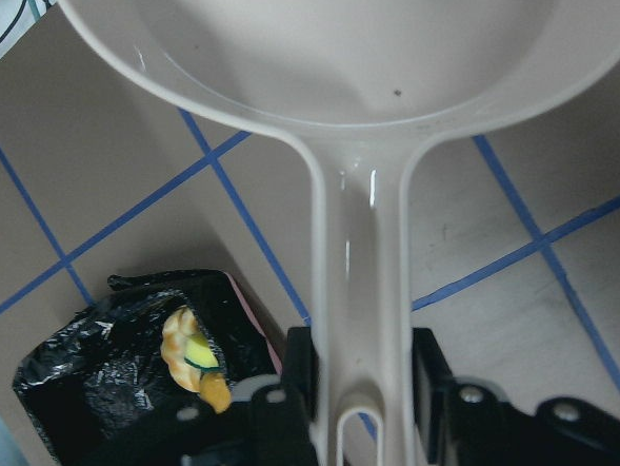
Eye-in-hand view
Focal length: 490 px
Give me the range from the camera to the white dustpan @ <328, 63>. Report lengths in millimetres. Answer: 209
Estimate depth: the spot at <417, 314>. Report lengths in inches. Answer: 18.3
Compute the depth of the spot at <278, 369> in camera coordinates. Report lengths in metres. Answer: 0.489
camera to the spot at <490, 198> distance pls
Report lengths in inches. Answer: 17.1
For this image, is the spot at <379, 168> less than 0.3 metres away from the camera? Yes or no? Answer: Yes
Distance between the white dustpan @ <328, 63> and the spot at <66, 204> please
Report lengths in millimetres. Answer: 446
